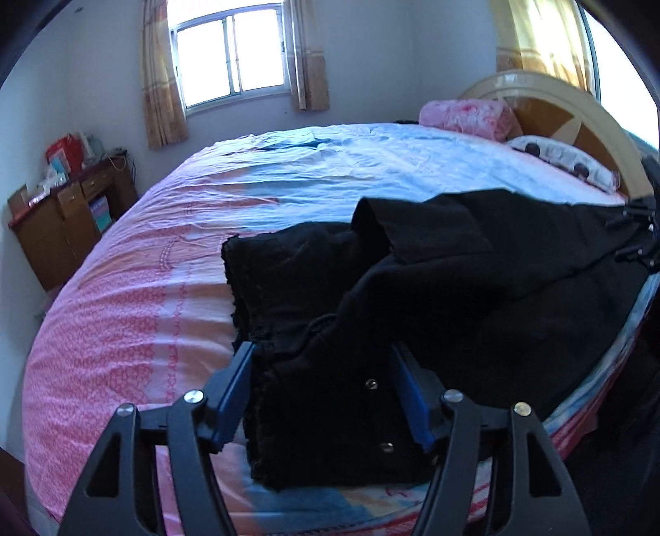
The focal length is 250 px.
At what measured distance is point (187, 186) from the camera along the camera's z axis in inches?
14.73

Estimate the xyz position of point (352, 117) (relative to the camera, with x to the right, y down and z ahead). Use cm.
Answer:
(28.7, -152.1, 195.4)

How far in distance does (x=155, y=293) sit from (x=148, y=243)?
10.3 centimetres

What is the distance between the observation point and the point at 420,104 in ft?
6.392

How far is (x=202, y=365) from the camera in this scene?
0.489ft

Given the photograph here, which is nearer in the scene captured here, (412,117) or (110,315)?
(110,315)

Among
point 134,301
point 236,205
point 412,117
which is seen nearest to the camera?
point 134,301

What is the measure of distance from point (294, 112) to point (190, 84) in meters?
1.015

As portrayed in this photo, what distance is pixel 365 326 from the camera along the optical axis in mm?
116

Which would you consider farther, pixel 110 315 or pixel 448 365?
pixel 110 315

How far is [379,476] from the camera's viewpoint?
93 millimetres

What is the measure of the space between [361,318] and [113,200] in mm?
2268

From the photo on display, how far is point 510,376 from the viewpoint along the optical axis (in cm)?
10.9

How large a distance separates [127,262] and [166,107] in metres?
2.114

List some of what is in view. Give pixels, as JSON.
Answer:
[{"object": "window", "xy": [232, 57]}, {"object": "cluttered wooden cabinet", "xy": [69, 222]}, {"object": "wooden headboard", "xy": [577, 132]}]

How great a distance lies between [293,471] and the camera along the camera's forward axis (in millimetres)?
95

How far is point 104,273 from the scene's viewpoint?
21.1 cm

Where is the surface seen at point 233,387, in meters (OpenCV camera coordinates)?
(-0.031, 0.037, 0.080)
